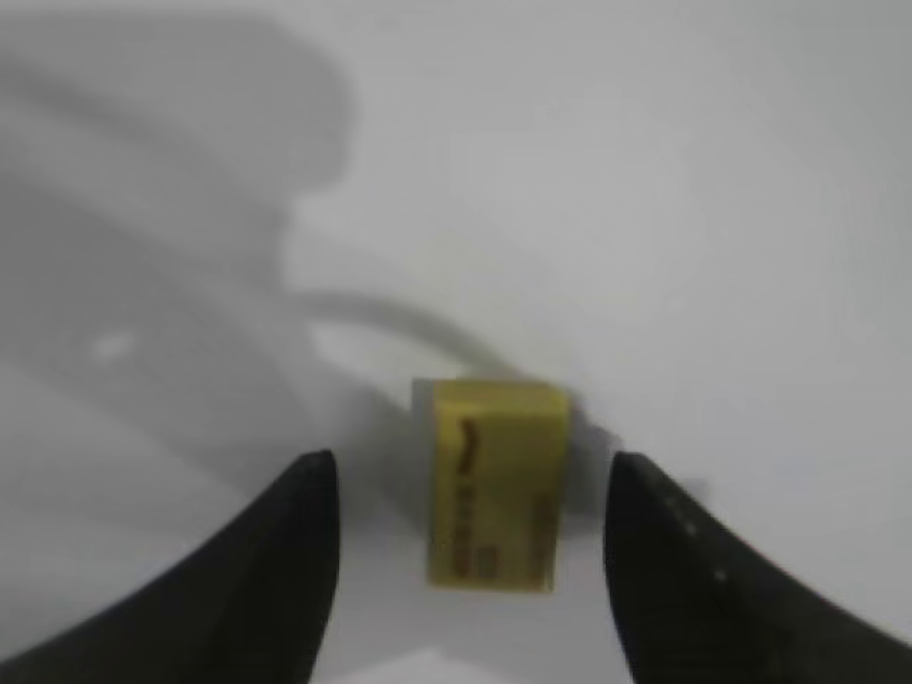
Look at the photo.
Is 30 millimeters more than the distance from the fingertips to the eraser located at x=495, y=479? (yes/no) yes
